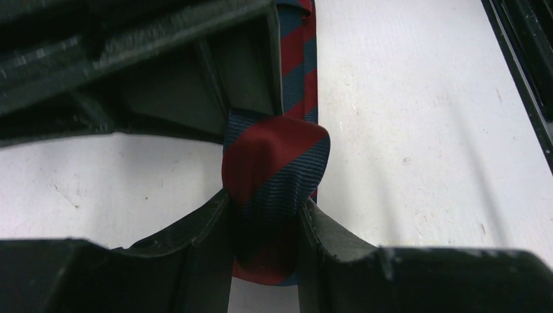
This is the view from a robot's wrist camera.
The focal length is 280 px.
Tell me the distance from the viewpoint to the point at (512, 69). Give it in mm. Answer: As far as I can tell, the point at (512, 69) is 201 millimeters from the camera.
Tell me the distance from the viewpoint to the point at (132, 227). Give it in mm. Answer: As far as I can tell, the point at (132, 227) is 155 millimeters from the camera.
Tell me the distance from the viewpoint to the point at (61, 171). Give it in mm. Answer: As far as I can tell, the point at (61, 171) is 164 millimeters from the camera.
Tell me the distance from the viewpoint to the point at (210, 30). Give it in mm. Answer: As far as I can tell, the point at (210, 30) is 83 millimeters from the camera.
Tell me the distance from the viewpoint to the point at (128, 104). Give it in mm. Answer: As far as I can tell, the point at (128, 104) is 98 millimeters from the camera.
Tell me the distance from the viewpoint to the point at (411, 192). Give it in mm. Answer: As far as I can tell, the point at (411, 192) is 168 millimeters from the camera.
What is the Euclidean distance between the point at (75, 125) and the point at (512, 69) (mm)? Answer: The vector from the point at (75, 125) to the point at (512, 69) has a length of 265 millimeters.
